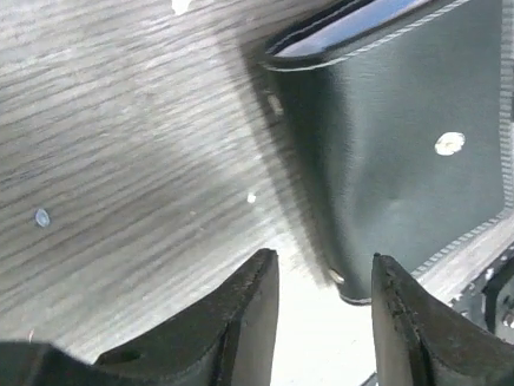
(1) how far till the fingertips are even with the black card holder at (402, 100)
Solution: 3.4 centimetres
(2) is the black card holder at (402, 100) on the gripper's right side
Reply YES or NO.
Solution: YES
